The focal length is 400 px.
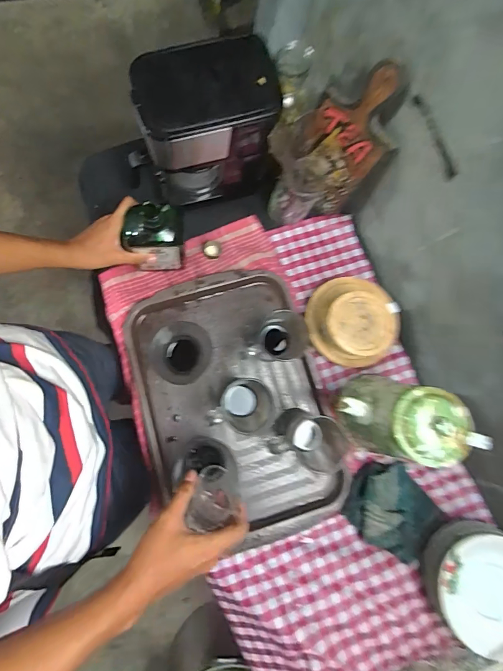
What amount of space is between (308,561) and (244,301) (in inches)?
16.86

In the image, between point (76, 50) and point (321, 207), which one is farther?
point (76, 50)

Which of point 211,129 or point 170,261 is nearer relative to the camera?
point 211,129

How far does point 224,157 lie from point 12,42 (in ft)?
5.329

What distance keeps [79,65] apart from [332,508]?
1.829 meters

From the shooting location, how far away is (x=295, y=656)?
67.2cm

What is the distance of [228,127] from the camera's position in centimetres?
49.2

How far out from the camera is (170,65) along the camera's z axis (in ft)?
1.617

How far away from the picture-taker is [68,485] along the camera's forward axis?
1.443ft

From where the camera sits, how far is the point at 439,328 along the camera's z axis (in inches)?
26.03

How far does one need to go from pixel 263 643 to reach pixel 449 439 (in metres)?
0.452

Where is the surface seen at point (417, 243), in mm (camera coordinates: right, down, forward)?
(255, -158, 643)

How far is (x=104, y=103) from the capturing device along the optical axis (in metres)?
1.482

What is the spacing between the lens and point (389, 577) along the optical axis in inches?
27.07

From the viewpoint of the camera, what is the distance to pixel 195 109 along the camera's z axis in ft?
1.585

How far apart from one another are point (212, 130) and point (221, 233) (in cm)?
25.2

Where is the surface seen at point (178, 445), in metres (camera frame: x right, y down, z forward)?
(-0.130, 0.171, 0.682)

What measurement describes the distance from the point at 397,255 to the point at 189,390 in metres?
0.434

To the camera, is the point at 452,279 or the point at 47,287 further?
the point at 47,287

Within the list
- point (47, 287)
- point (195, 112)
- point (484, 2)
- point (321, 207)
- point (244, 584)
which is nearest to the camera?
point (484, 2)

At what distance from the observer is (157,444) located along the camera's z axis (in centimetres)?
68.2

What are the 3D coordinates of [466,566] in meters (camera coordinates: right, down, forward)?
(0.295, 0.313, 0.650)

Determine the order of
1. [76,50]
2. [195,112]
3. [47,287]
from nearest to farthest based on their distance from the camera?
[195,112], [47,287], [76,50]
